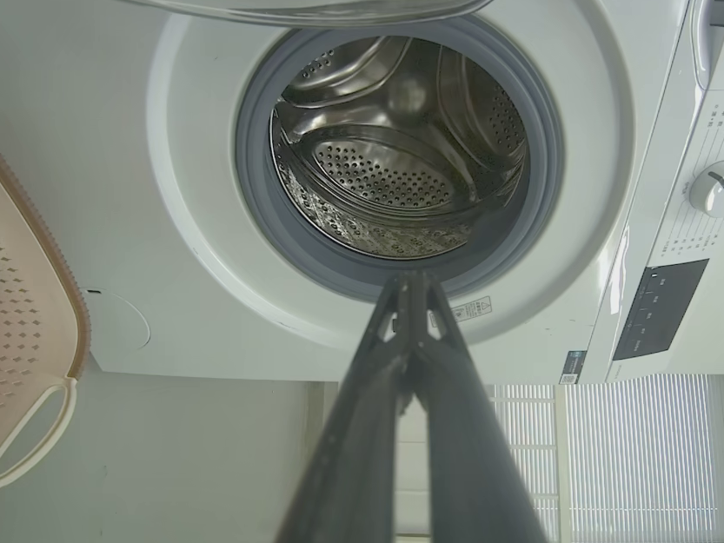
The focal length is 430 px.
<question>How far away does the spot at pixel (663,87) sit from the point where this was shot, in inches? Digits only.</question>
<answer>13.8</answer>
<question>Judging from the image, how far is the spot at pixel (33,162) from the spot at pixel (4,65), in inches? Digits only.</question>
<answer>3.9</answer>
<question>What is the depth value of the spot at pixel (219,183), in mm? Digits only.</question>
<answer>487</answer>
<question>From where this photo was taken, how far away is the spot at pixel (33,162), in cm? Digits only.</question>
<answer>48.5</answer>
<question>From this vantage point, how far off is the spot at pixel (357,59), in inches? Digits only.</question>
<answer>28.6</answer>
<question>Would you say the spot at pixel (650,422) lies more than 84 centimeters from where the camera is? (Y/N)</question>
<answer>Y.</answer>
